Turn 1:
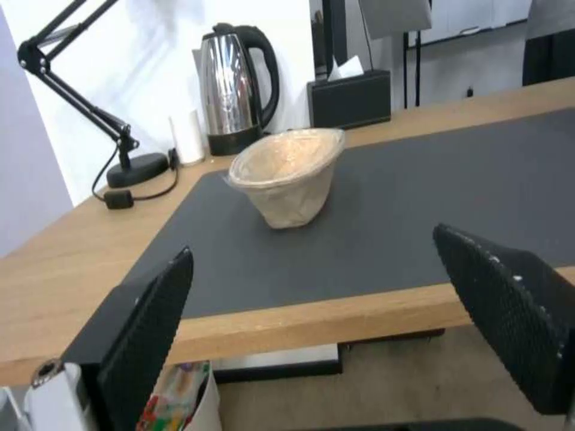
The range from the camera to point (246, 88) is 27.4 inches.
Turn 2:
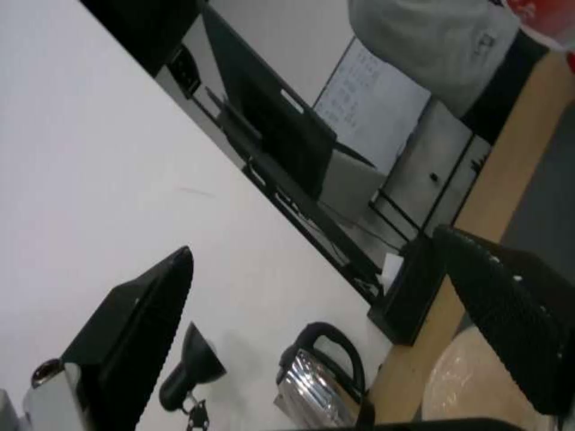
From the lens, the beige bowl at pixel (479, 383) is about 14.6 inches away.
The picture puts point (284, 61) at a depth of 120.5 inches.
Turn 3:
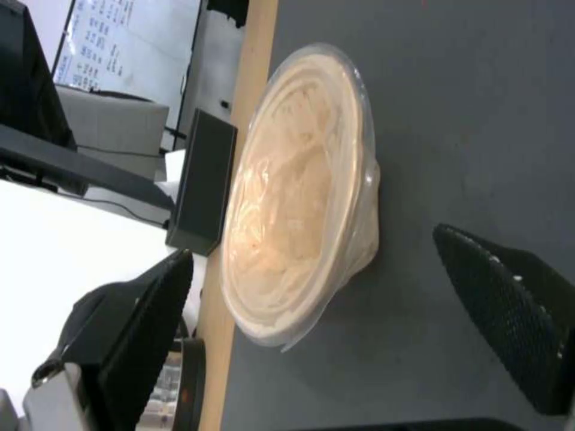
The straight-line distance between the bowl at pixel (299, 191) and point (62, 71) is 103.5 inches.
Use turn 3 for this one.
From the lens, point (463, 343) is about 5.1 inches away.
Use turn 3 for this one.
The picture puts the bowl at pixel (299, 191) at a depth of 9.0 inches.
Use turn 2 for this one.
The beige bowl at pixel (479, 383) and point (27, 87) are 52.5 inches apart.
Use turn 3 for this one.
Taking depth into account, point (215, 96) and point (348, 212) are 114.7 inches apart.
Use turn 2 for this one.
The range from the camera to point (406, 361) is 26.7 inches.
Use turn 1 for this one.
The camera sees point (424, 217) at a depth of 12.0 inches.
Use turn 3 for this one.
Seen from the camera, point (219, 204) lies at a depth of 21.7 inches.
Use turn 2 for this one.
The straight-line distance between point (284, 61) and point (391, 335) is 109.1 inches.
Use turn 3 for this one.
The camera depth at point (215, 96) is 110.2 inches.
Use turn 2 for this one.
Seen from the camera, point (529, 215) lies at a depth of 21.1 inches.
